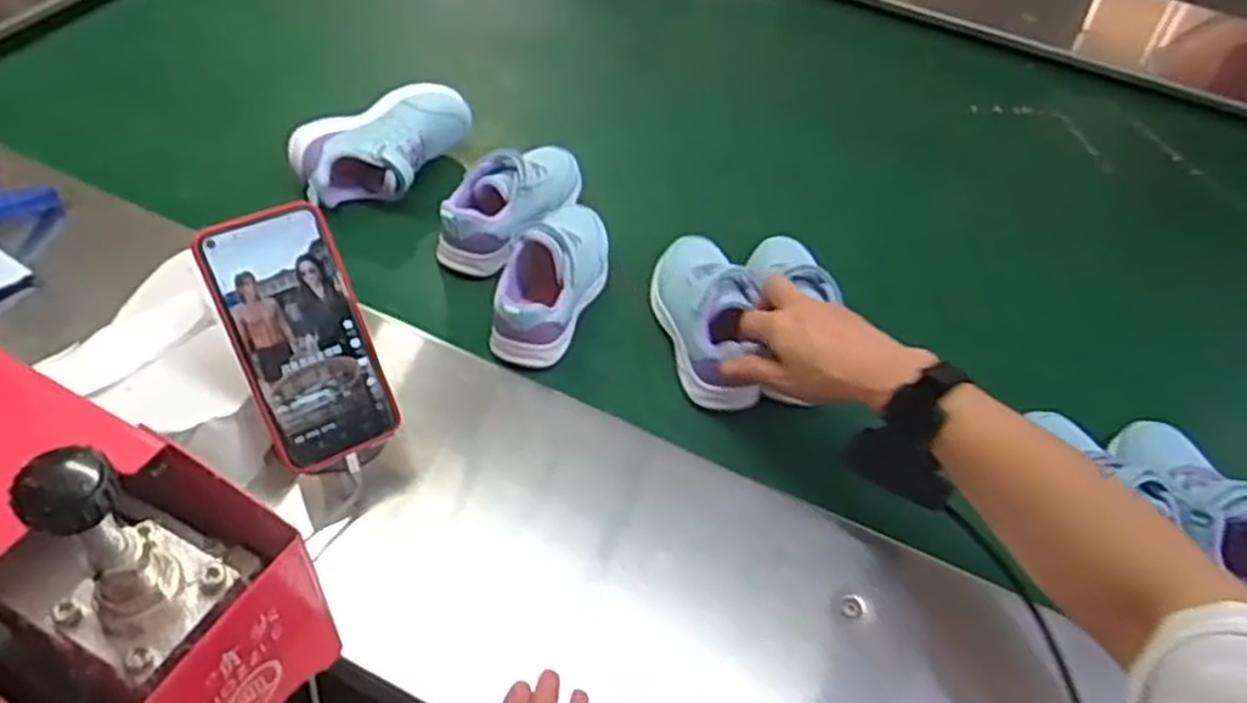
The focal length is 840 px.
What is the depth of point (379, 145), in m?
0.76
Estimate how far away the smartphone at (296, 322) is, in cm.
53.4
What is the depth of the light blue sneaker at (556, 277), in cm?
70.4
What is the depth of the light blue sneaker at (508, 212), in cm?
76.6
